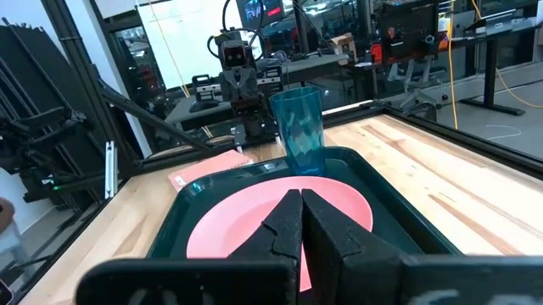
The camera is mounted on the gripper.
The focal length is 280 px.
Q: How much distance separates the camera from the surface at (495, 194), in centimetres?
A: Approximately 36.6 cm
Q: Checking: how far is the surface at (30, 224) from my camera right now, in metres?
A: Approximately 2.670 m
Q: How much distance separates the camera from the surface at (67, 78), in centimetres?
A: Approximately 252.5 cm
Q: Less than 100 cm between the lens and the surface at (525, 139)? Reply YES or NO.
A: NO
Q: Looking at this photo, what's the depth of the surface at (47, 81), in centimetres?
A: Approximately 229.5 cm
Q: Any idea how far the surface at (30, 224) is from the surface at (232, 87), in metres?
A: Approximately 3.252 m
